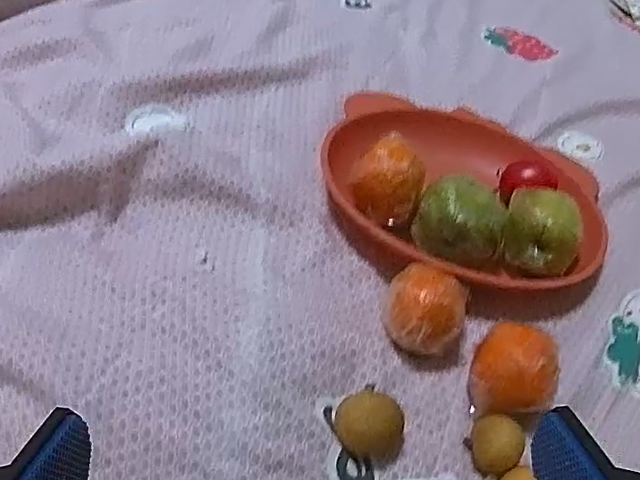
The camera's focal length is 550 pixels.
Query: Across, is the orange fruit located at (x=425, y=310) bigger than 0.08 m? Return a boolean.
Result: False
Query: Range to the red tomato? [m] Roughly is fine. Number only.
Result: 0.28
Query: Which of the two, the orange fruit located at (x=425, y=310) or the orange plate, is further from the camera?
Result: orange plate
